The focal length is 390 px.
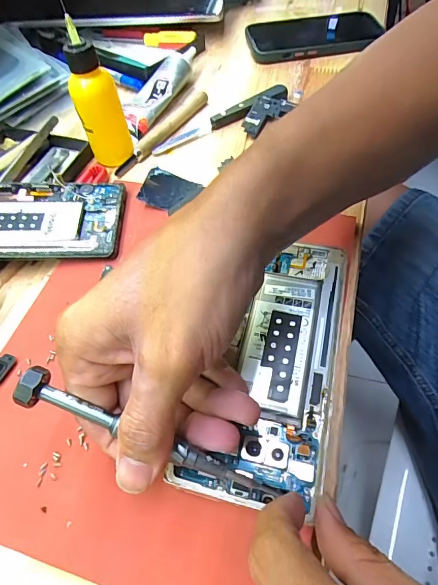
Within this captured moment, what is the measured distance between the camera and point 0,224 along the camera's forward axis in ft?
0.917

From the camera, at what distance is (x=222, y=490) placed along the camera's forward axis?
0.589ft

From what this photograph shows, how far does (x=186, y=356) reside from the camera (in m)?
0.139

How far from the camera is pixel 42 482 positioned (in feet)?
0.632

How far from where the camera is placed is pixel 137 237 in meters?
0.283

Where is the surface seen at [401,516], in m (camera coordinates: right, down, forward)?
(0.204, 0.251, 0.438)

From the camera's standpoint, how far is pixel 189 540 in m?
0.175

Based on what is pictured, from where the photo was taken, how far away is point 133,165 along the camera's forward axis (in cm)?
33.8

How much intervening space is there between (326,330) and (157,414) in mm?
117

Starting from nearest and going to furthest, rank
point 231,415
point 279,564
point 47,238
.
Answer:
point 279,564
point 231,415
point 47,238

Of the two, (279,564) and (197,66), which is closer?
(279,564)

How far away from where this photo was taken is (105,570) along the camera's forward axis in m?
0.171

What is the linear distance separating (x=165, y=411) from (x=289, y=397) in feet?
0.259

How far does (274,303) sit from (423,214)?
0.980 ft

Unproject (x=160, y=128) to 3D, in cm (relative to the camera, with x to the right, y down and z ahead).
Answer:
(-5.2, -14.7, 34.9)

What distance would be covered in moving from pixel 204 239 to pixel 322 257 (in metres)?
0.129

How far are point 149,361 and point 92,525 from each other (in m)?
0.098

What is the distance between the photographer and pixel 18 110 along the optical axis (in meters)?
0.376

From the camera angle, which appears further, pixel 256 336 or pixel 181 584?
pixel 256 336

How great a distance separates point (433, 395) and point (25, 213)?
15.93 inches

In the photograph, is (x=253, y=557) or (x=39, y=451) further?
(x=39, y=451)

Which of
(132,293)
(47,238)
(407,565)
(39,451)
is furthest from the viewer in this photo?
(407,565)

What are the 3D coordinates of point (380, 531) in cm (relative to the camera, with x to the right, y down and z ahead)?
(17.6, 26.1, 42.6)
